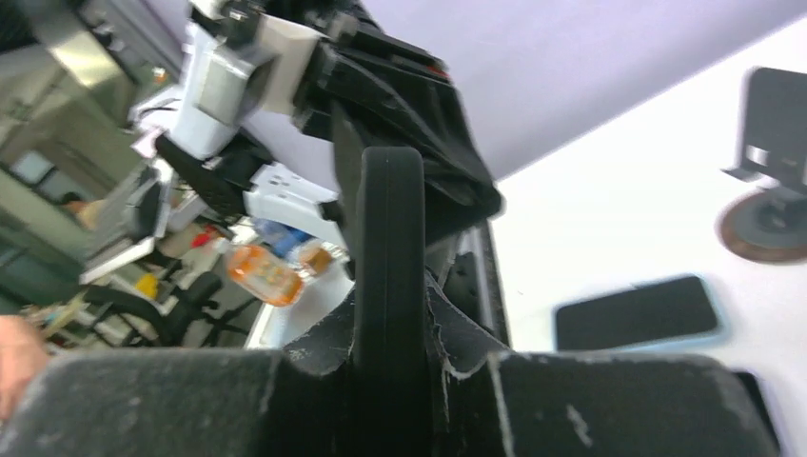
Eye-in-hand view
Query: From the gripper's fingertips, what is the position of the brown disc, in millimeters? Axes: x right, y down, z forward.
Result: (333, 6, 223)
